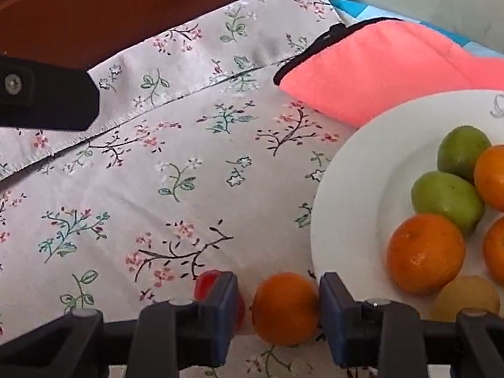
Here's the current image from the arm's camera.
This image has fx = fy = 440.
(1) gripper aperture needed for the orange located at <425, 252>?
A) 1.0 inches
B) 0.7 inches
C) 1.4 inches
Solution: C
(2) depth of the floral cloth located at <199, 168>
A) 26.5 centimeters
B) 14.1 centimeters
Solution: A
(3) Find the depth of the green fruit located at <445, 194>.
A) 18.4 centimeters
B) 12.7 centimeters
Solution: A
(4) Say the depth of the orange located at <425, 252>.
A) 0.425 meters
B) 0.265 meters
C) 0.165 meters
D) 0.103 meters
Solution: C
